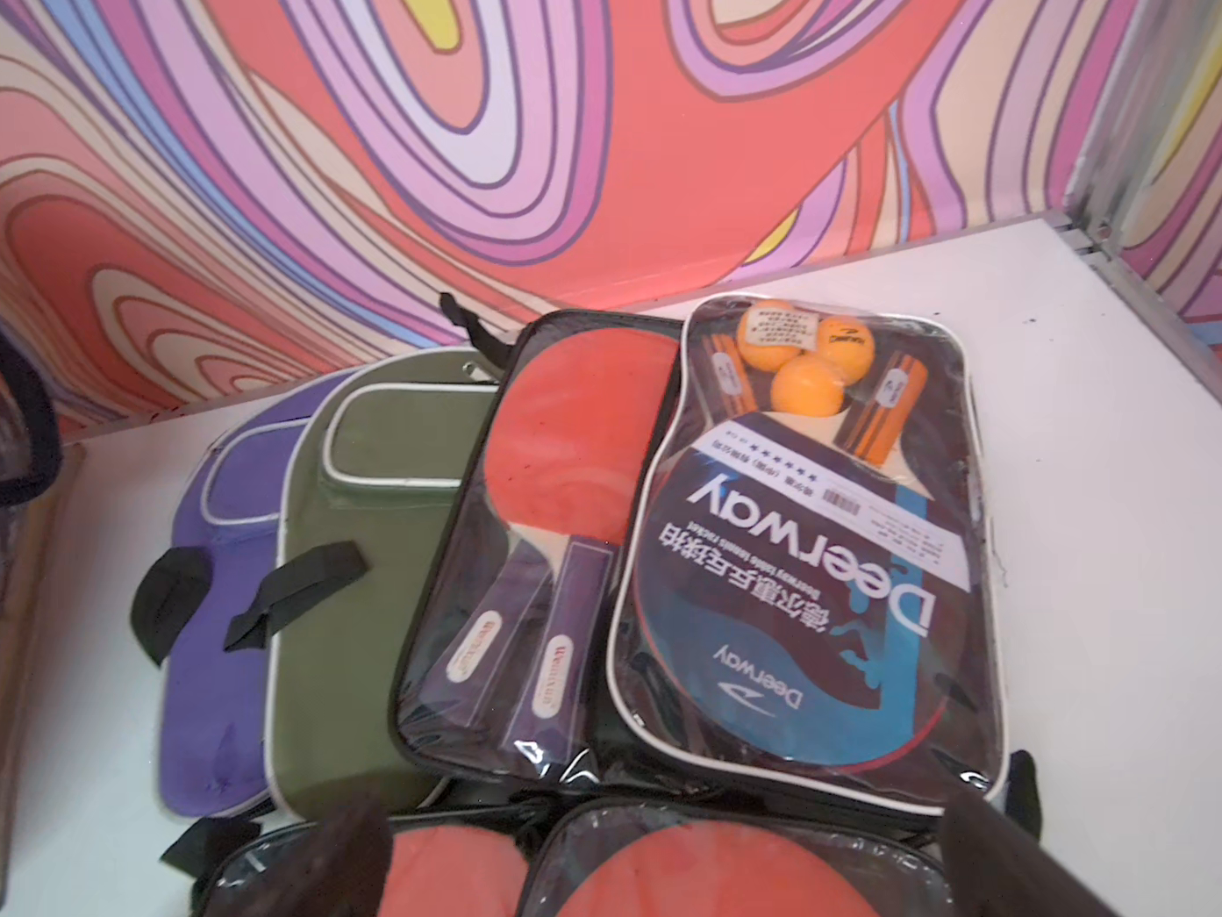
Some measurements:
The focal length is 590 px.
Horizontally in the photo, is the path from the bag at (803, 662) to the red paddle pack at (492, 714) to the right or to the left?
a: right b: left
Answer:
b
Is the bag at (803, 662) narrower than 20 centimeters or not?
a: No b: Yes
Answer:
b
